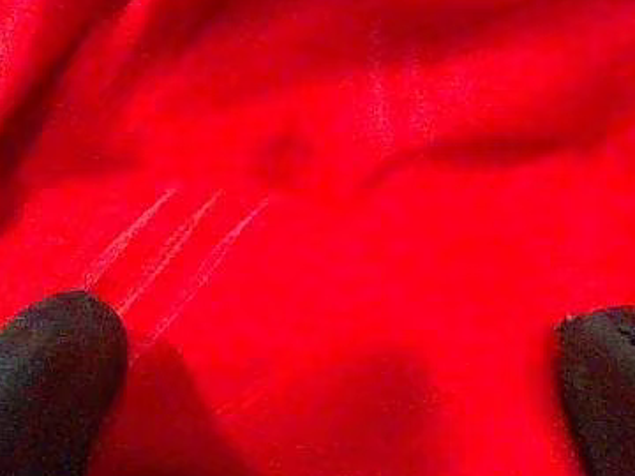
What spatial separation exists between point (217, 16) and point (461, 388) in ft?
0.262

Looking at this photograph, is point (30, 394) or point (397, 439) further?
point (397, 439)

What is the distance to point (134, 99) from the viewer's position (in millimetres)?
136

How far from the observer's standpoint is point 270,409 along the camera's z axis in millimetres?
101

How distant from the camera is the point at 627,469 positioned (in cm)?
8.3

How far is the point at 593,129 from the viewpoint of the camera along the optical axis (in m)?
0.124

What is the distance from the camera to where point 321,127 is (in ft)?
0.438

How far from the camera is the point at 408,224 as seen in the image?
0.401 ft

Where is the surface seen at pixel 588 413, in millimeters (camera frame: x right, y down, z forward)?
(33, 22, 89)

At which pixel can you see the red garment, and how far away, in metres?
(374, 117), 0.133 metres

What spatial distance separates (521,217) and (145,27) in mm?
76

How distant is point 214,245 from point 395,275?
0.032m

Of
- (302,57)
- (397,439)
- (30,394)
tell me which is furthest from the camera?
(302,57)

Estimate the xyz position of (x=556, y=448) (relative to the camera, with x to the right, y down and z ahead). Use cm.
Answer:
(3.1, 2.8, 9.5)

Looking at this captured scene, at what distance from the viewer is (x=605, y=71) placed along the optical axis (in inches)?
4.93

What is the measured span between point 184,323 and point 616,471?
6.5 cm

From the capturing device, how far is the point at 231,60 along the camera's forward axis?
135 millimetres

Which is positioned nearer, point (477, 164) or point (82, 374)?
point (82, 374)
